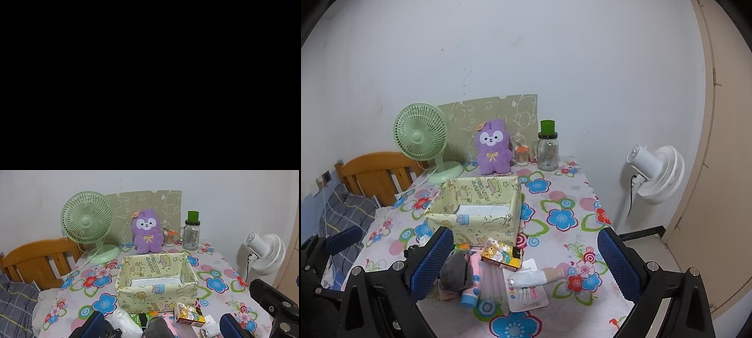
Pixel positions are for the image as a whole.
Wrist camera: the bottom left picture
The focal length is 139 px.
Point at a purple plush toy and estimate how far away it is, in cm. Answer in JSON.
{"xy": [147, 234], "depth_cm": 60.9}
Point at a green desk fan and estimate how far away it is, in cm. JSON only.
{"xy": [87, 223], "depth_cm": 43.4}
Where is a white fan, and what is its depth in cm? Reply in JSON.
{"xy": [266, 255], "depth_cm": 66.0}
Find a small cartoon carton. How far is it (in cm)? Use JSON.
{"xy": [189, 314], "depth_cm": 30.9}
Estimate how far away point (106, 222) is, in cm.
47.6
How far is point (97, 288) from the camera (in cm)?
44.9
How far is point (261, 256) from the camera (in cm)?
68.5
